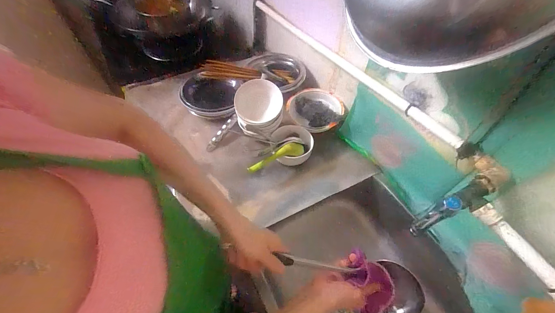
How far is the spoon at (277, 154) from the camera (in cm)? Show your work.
Edges: (247, 168), (304, 147)
Actual size across the view ≈ 14.1 cm
Apparent size = √((304 - 247)² + (168 - 147)²) = 61 px
Focal length ≈ 250 px
Distance from the camera = focal length × actual size / apparent size = 250 × 14.1 / 61 = 57.8 cm
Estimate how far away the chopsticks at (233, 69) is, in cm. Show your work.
Edges: (199, 68), (262, 73)
Actual size across the view ≈ 18.0 cm
Apparent size = √((262 - 199)² + (73 - 68)²) = 63 px
Distance from the camera = focal length × actual size / apparent size = 250 × 18.0 / 63 = 71.4 cm
